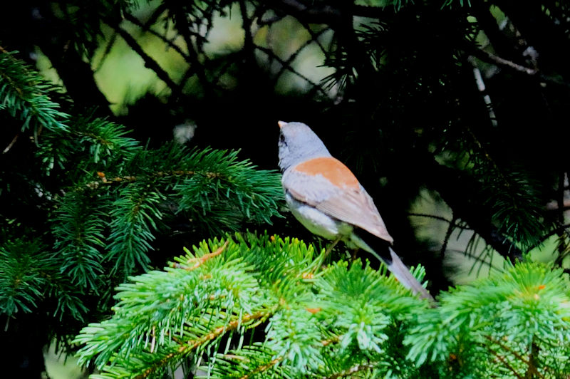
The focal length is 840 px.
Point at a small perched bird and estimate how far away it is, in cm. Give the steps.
Location: (335, 199)
Endpoints: (278, 122), (432, 299)
Span in pixels = sqrt((432 - 278)^2 + (299 - 122)^2) = 235 px
Real span ≈ 14.5 cm
Depth = focal length * real span / span in pixels = 840 * 14.5 / 235 = 51.8 cm
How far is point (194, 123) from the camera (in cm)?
71.1
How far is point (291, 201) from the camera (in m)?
0.516
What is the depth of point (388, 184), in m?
0.688
